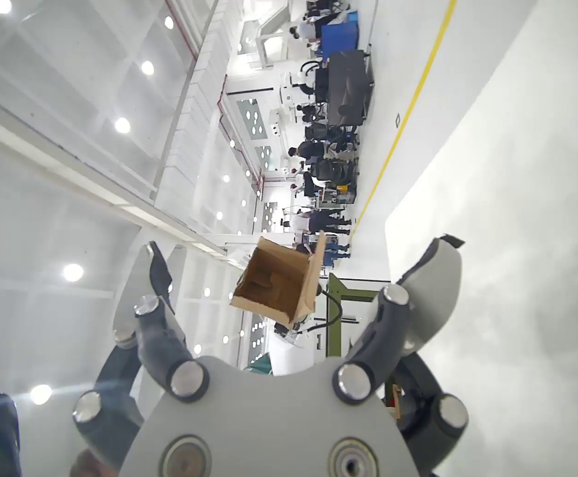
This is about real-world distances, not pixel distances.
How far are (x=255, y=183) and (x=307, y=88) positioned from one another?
3759mm

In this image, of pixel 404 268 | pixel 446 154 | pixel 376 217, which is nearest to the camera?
pixel 446 154

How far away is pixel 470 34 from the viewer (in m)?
0.950

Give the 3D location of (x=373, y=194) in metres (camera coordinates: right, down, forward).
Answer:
(1.066, -0.559, 2.806)

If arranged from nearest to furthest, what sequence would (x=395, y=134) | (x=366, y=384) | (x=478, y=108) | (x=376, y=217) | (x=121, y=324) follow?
(x=366, y=384)
(x=121, y=324)
(x=478, y=108)
(x=395, y=134)
(x=376, y=217)

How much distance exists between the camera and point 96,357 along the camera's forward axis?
3.306m

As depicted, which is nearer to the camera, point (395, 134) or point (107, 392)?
point (107, 392)

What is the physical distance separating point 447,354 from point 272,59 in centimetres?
722.0

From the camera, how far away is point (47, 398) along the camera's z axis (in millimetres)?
2616

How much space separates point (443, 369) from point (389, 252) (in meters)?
0.349

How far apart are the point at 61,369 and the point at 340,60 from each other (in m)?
5.716

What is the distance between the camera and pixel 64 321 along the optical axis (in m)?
2.902

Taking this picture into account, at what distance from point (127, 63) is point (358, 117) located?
413.1 centimetres

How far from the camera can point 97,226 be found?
3310mm

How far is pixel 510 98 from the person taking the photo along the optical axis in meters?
0.241

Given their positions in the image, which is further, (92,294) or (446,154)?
(92,294)

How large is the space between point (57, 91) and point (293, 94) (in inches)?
130.63

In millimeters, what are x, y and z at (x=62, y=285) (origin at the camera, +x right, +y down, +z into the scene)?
(-3255, 681, 2895)

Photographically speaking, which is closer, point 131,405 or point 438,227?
point 131,405

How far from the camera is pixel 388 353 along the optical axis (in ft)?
0.219

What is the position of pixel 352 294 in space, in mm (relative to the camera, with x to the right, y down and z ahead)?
(272, 248, 987)

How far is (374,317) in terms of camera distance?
7.8 cm

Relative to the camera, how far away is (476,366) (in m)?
0.319
